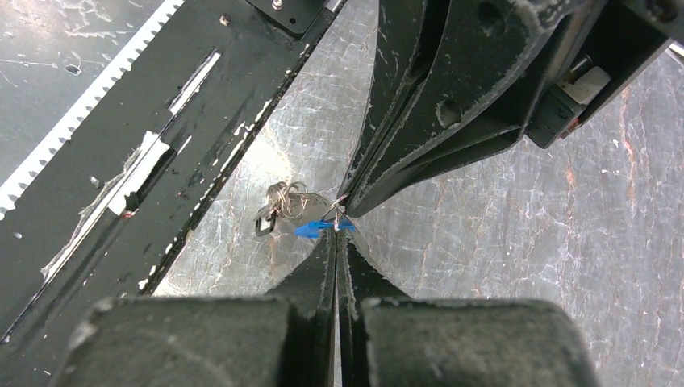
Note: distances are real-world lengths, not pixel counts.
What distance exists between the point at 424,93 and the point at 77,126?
30.1cm

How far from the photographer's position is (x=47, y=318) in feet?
0.85

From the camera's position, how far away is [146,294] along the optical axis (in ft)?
0.92

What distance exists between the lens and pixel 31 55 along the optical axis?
27.9 cm

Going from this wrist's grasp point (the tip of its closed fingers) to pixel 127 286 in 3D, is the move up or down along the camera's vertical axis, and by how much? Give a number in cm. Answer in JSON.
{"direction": "down", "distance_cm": 5.7}

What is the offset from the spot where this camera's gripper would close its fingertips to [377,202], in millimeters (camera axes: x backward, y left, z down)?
(-12, -19, -13)

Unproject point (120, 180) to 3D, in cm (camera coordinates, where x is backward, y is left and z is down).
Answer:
(-28.4, 18.0, -1.2)

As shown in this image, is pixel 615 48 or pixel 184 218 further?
pixel 184 218

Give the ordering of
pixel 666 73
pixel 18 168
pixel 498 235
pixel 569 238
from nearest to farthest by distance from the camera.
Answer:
pixel 18 168, pixel 498 235, pixel 569 238, pixel 666 73

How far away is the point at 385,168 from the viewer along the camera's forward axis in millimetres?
129

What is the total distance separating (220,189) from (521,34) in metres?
0.28

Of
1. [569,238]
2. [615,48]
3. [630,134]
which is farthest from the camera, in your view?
[630,134]

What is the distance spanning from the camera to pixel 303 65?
1.134ft

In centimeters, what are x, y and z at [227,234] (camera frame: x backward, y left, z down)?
(-30.4, 9.9, 3.4)

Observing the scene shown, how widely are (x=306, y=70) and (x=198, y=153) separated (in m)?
0.13

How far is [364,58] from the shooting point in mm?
366

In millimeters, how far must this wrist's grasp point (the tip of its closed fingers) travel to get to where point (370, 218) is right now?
195

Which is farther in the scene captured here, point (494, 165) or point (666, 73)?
point (666, 73)

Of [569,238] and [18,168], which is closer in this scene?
[18,168]

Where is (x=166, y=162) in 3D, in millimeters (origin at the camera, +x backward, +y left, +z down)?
(-297, 149, -28)

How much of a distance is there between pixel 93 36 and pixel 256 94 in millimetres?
141

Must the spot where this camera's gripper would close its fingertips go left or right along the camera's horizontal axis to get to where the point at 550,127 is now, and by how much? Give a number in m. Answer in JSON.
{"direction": "right", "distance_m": 0.076}

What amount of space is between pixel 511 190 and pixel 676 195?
269mm

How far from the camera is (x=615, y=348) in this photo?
403 millimetres

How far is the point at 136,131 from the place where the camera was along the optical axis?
292 millimetres

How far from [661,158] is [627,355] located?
26.5 cm

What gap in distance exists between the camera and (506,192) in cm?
39.1
